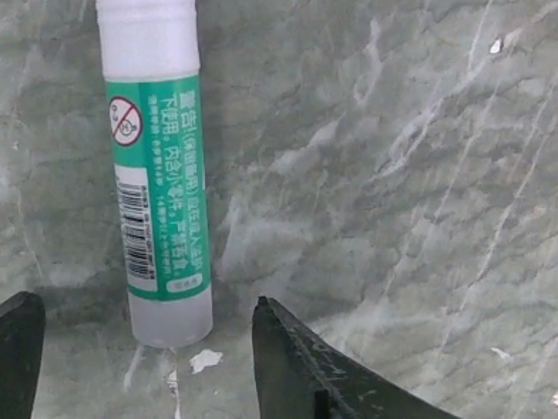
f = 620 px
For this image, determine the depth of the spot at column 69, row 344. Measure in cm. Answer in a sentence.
The spot at column 69, row 344 appears at a camera distance of 15.0 centimetres.
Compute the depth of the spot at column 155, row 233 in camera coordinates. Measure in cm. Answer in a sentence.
Looking through the camera, the spot at column 155, row 233 is about 12.9 centimetres away.
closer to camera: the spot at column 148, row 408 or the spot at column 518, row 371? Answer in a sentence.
Depth-wise, of the spot at column 148, row 408 and the spot at column 518, row 371, the nearer is the spot at column 148, row 408.
